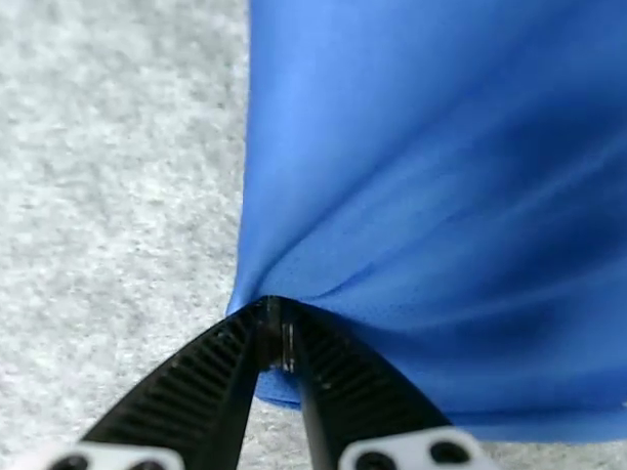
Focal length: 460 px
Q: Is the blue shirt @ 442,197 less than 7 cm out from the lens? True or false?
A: False.
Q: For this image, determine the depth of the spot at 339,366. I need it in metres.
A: 0.100 m.
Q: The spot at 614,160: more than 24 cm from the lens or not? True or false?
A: False.
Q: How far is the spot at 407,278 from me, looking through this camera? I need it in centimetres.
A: 12.0 cm.
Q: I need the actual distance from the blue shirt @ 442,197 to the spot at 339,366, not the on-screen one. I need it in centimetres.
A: 4.4 cm.
